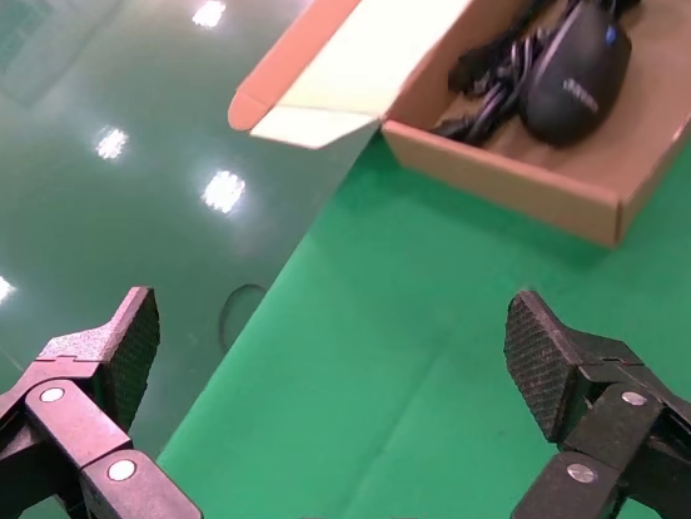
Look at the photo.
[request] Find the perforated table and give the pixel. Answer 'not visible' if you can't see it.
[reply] not visible
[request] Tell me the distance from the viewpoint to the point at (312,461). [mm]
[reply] Roughly 385 mm.
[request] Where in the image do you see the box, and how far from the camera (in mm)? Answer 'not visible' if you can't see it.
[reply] (518,177), 375 mm
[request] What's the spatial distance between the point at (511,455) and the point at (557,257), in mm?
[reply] Roughly 136 mm.
